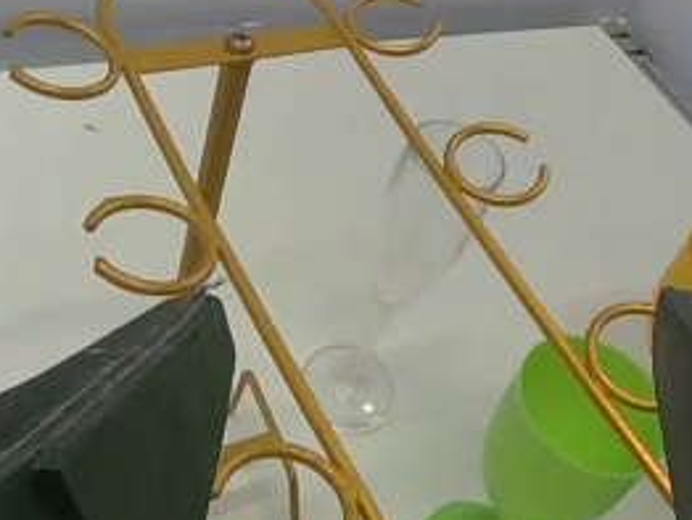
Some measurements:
Input: Estimate, in the real 3D scene, the distance from point (537, 64) to point (352, 341). A rough figure will do.
Output: The segment joining point (537, 64) and point (352, 341) has a length of 17 in.
Input: Tell me how far into the scene point (537, 64) sits, measured from the camera. A rough figure will do.
Output: Point (537, 64) appears at a camera distance of 39 in.
Input: Please report the distance between the lens and point (616, 9). A rough figure will do.
Output: In this image, the depth of point (616, 9) is roughly 45 in.
Input: Quick one: depth of point (542, 40)? A rough figure will do.
Output: The picture puts point (542, 40) at a depth of 40 in.
Input: If you stretched a string from point (555, 109) straight to point (674, 204), how long would it be? A rough figure will do.
Output: distance from point (555, 109) to point (674, 204) is roughly 6 in
